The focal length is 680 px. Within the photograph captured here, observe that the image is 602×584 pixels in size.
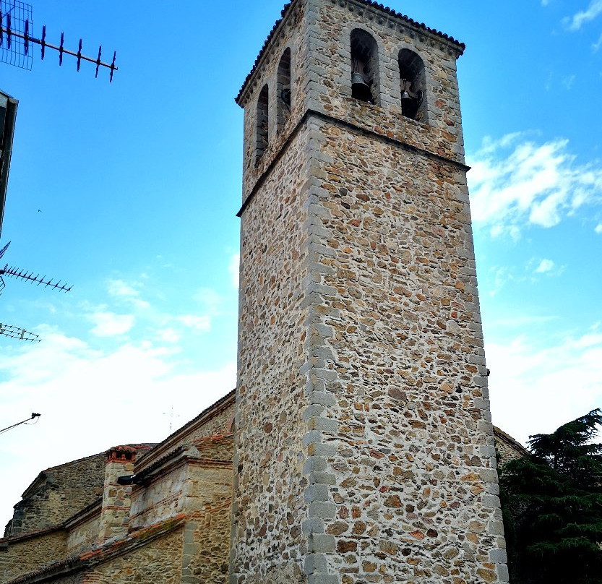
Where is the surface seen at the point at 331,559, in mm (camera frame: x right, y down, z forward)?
(399, 3519, 8906)

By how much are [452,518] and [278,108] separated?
863cm

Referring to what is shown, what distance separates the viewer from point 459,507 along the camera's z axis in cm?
1006

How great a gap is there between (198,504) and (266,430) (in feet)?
7.51

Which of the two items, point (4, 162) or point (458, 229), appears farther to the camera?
point (458, 229)

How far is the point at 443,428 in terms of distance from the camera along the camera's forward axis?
414 inches

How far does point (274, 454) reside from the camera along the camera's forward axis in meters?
10.7

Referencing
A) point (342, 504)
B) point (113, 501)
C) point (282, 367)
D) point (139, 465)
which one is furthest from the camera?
point (139, 465)

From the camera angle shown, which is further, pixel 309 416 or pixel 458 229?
pixel 458 229

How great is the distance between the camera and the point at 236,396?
12.5 m

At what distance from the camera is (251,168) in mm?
14562

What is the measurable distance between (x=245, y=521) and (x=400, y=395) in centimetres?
337

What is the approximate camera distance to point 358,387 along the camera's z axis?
10.1m

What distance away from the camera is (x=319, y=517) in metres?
9.07

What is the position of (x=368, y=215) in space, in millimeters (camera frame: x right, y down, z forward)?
(1164, -1306, 11609)

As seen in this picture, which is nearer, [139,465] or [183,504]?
[183,504]

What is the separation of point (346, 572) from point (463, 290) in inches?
207

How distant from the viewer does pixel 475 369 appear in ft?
36.9

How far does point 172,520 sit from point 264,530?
94.5 inches

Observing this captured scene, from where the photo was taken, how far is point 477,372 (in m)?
11.2

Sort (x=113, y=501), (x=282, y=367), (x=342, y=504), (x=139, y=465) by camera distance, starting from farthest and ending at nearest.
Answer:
(x=139, y=465) → (x=113, y=501) → (x=282, y=367) → (x=342, y=504)

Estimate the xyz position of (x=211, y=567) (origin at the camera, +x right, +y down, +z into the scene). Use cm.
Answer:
(-156, 480, 1180)

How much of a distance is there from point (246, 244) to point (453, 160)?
4424mm
